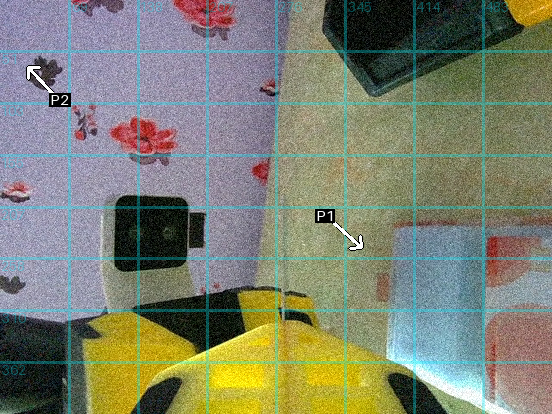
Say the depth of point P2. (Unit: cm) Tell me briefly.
Looks like 57 cm.

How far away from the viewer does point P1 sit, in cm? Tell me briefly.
31 cm.

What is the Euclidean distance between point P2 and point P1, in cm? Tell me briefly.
roughly 63 cm

